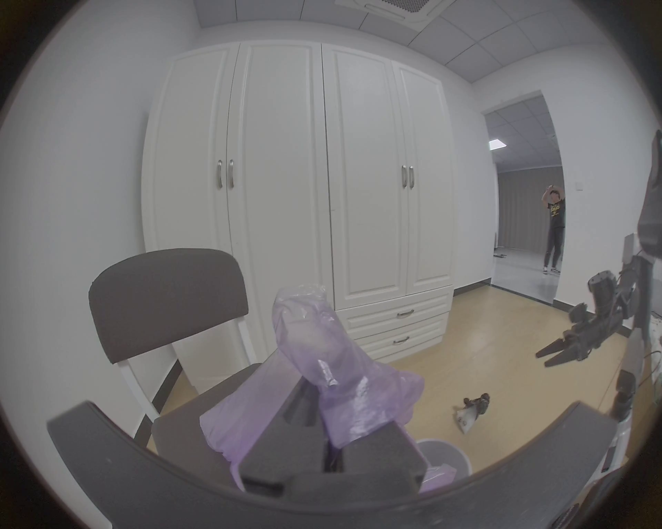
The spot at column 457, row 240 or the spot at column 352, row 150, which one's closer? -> spot at column 352, row 150
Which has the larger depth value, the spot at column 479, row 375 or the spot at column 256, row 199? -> spot at column 479, row 375
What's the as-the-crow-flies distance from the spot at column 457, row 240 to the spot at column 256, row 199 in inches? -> 43
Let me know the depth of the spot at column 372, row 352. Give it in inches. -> 36
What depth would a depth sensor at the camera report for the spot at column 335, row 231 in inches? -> 29
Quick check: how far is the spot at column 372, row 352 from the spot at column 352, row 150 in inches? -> 40
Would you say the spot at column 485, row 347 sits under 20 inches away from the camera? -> No
